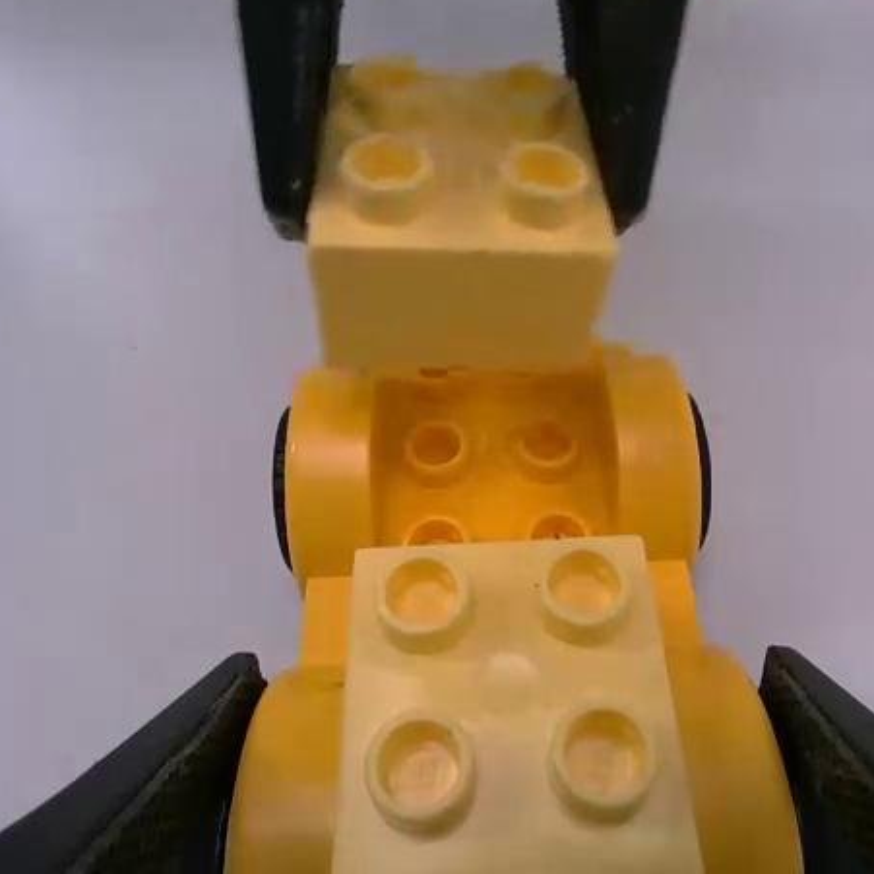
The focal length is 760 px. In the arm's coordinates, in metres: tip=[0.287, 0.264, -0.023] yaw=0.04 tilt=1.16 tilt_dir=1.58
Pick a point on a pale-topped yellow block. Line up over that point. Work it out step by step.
Pale-topped yellow block: pixel (512, 743)
Spot straight below the gripper: (517, 696)
Error right in the picture ≈ -0.002 m
Error up in the picture ≈ -0.013 m
Picture right, in the arm's axes = (cos(yaw), sin(yaw)) = (cos(0.04), sin(0.04)) = (0.999, 0.040)
Picture up, in the arm's axes = (-sin(yaw), cos(yaw)) = (-0.040, 0.999)
Move = error right × picture right + error up × picture up = -0.002 × (0.999, 0.040) + (-0.013) × (-0.040, 0.999) = (-0.001, -0.013) m
New position = tip + move = (0.287, 0.264) + (-0.001, -0.013) = (0.286, 0.251) m
Length of the move = √((-0.001)² + (-0.013)²) = 0.013 m
Lined up before moving (within 0.02 m)? 0.013 < 0.02, so yes
